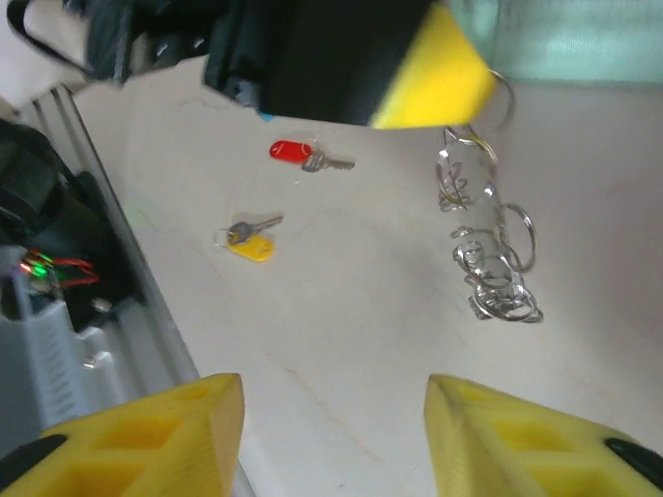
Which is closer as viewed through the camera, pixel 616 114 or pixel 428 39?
pixel 428 39

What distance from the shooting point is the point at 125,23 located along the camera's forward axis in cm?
9.2

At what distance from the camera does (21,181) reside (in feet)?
1.015

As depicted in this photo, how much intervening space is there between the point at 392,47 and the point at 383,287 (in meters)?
0.233

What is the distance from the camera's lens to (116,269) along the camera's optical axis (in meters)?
0.386

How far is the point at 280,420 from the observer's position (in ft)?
0.962

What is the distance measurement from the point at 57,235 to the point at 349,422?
0.959ft

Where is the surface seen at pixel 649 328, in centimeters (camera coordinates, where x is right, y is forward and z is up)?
(21.0, 26.4, -5.3)

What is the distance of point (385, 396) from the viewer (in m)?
0.284

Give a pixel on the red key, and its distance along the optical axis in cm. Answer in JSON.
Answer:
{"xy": [295, 152], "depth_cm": 40.9}

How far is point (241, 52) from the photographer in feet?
0.389

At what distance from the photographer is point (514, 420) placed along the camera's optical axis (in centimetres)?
7.1

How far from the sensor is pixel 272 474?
0.278 m

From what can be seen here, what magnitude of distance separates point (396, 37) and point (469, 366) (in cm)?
23.6

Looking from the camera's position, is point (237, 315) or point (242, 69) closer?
point (242, 69)

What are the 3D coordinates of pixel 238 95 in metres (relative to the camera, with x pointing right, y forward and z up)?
(-0.028, 0.126, 0.047)

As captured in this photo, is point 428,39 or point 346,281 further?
point 346,281

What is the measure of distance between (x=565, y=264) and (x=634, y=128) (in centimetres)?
14.2

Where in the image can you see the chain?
(487, 259)
